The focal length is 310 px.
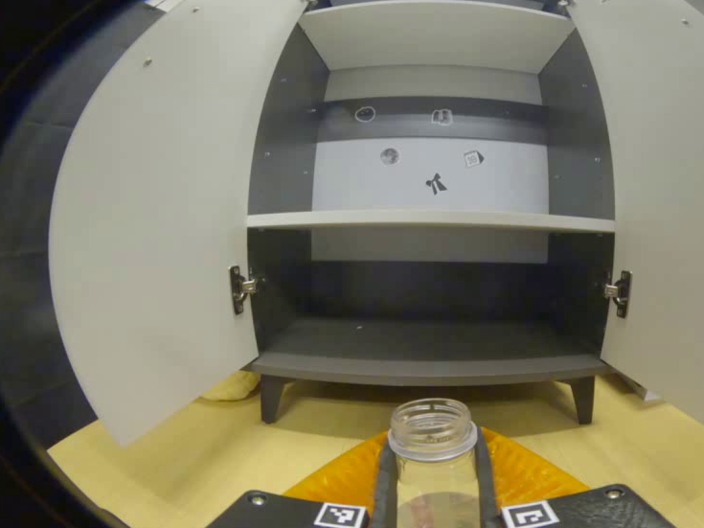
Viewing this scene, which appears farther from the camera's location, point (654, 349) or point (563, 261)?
point (563, 261)

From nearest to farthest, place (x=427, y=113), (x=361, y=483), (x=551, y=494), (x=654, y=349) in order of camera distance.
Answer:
1. (x=551, y=494)
2. (x=361, y=483)
3. (x=654, y=349)
4. (x=427, y=113)

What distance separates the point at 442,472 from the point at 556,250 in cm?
52.0

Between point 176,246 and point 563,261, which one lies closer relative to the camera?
point 176,246

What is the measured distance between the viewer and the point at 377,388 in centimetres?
52.9

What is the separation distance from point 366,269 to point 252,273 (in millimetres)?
255

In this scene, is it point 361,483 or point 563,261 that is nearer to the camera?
point 361,483

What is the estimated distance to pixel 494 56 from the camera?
1.564ft

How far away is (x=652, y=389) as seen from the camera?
172mm

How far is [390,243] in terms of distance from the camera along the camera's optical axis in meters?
0.59

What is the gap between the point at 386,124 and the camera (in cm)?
59.2

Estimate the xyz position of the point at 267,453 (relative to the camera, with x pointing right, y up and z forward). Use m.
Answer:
(-0.144, -0.297, 0.351)

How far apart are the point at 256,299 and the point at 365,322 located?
0.22 meters

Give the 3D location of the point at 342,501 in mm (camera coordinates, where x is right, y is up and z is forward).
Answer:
(-10, -83, 69)

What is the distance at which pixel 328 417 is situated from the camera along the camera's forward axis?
446 millimetres

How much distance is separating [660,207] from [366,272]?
50.5 centimetres

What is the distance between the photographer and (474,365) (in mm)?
340

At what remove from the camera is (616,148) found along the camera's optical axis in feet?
0.82

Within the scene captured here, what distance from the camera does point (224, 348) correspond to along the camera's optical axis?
33.5 cm

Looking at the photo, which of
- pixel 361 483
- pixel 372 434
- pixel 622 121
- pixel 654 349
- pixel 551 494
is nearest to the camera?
pixel 551 494

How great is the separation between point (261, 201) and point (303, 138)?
0.701 ft

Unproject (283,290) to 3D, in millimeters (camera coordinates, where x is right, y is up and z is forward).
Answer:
(-117, -49, 504)

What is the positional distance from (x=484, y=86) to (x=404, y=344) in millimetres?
638
